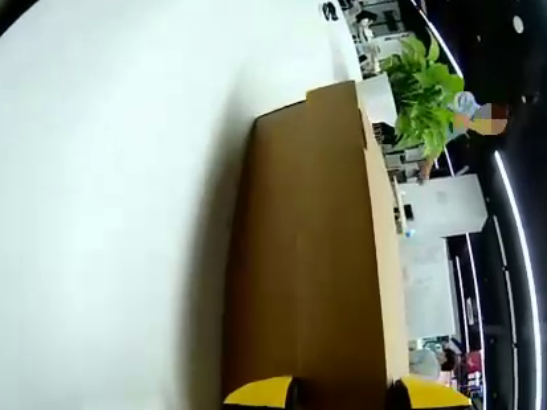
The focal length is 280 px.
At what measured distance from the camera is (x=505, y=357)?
3125 millimetres

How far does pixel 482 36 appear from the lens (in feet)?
9.033

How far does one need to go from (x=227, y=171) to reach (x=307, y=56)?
1.295ft

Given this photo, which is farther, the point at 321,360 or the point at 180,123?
the point at 180,123

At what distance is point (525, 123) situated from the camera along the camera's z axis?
92.21 inches

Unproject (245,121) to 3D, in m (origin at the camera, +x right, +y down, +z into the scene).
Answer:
(-0.028, -0.078, 0.250)

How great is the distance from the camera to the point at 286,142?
0.198 m

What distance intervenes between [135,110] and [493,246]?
5638mm

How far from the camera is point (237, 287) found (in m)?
0.159

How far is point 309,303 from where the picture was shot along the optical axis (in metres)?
0.119

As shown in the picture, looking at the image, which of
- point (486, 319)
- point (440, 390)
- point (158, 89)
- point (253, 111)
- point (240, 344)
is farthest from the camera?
point (486, 319)

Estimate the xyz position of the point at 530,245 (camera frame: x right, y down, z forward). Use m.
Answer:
(3.379, 0.382, 2.528)

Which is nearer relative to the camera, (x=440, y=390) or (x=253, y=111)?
(x=440, y=390)

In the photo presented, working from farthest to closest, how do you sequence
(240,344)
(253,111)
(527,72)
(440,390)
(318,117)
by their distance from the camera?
(527,72), (253,111), (318,117), (240,344), (440,390)

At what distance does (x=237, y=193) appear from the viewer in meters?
0.212

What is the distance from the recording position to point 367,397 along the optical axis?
0.279ft

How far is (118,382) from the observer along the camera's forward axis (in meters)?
0.093

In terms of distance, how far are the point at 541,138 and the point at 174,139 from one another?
12.080ft

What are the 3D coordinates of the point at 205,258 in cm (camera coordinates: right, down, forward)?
(-4.4, 3.2, 17.2)

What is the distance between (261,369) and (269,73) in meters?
0.310

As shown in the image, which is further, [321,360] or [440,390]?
[321,360]

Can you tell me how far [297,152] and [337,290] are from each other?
0.325 ft

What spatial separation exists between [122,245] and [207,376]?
89 mm
